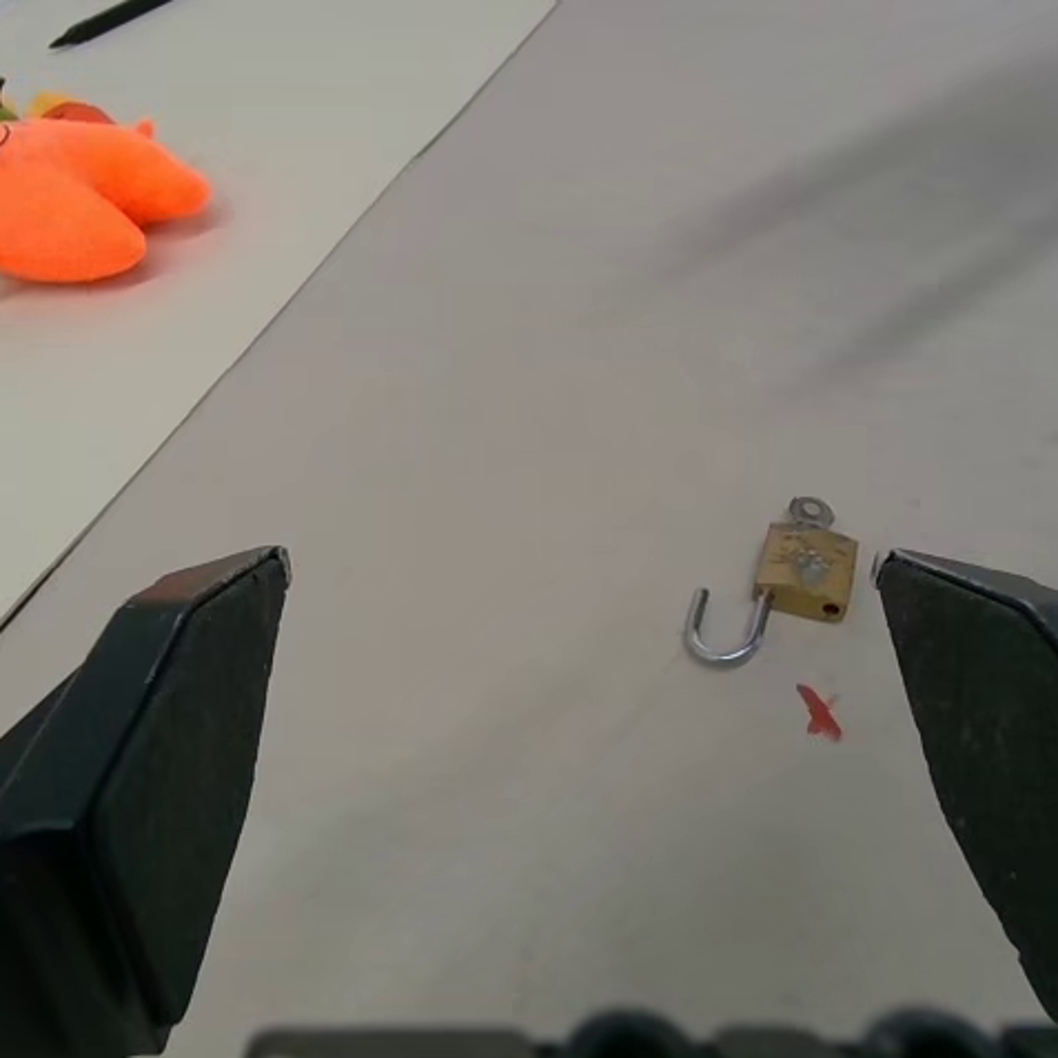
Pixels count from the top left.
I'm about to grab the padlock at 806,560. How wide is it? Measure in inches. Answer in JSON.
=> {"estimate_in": 0.9}
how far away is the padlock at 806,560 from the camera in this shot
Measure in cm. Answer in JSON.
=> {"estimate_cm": 23.2}
